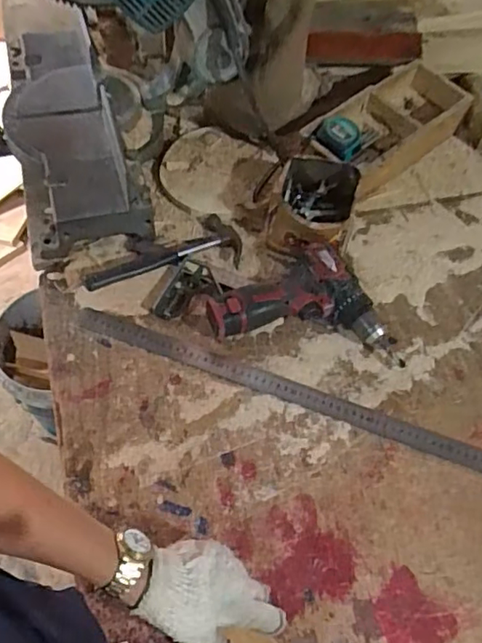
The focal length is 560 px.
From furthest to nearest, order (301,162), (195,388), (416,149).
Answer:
(416,149) → (301,162) → (195,388)

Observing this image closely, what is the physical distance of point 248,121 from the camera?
90.8 cm

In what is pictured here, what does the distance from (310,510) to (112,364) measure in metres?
0.303

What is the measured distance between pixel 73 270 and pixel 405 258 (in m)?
0.473

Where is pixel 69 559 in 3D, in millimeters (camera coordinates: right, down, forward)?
(-142, 197, 442)

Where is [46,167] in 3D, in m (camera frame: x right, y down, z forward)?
(-0.279, -0.217, 0.818)

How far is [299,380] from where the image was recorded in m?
0.715

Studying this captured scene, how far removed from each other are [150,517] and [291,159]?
1.698 ft

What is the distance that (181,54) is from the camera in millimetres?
853

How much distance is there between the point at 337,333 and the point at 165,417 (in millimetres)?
254

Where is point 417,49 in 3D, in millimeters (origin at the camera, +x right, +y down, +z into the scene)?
(284, -435, 975)

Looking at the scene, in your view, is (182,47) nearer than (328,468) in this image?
No

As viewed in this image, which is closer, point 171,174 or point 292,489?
point 292,489

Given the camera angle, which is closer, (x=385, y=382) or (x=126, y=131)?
(x=385, y=382)

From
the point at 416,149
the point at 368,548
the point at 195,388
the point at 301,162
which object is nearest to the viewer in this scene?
the point at 368,548

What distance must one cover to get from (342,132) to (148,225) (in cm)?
31.0

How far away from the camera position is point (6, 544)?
0.428 metres

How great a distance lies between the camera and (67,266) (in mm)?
795

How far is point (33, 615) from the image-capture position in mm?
378

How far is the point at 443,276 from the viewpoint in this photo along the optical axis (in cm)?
82.1

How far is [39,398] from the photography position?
1178 mm

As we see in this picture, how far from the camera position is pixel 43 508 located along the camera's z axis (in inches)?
16.91

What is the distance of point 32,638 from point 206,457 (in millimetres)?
311
